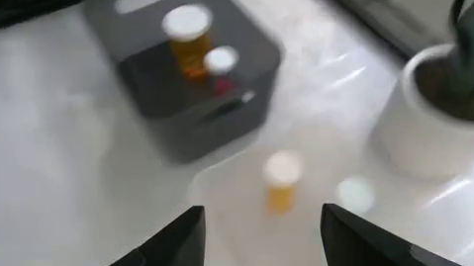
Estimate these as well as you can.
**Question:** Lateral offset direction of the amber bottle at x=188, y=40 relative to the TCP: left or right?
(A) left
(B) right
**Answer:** A

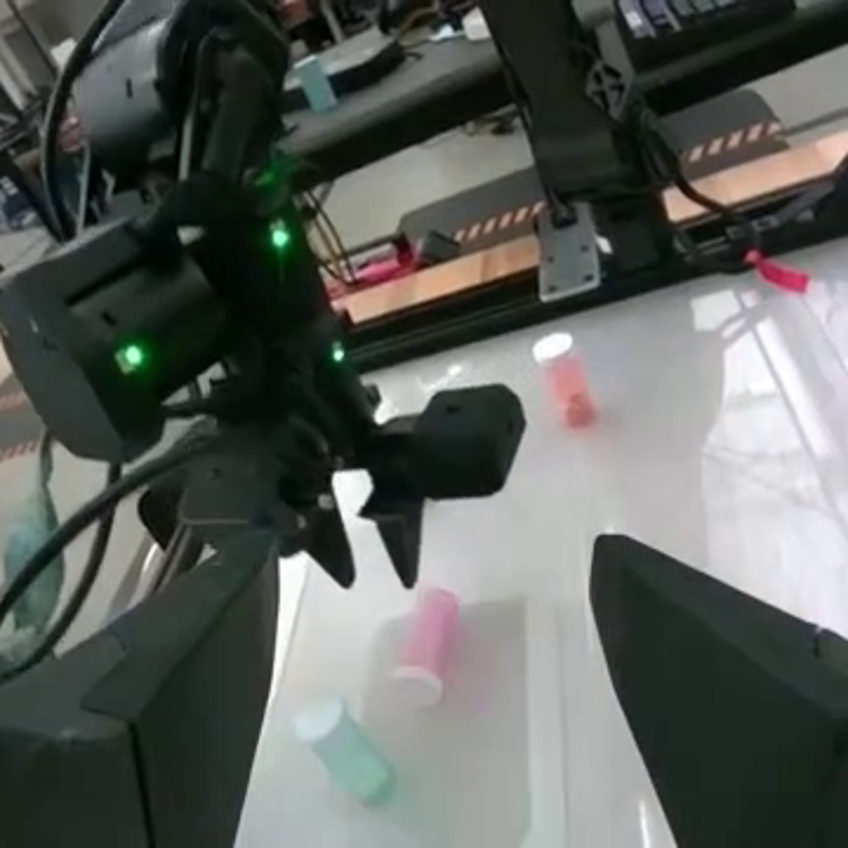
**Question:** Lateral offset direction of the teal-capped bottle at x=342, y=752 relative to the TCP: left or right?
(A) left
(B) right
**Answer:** A

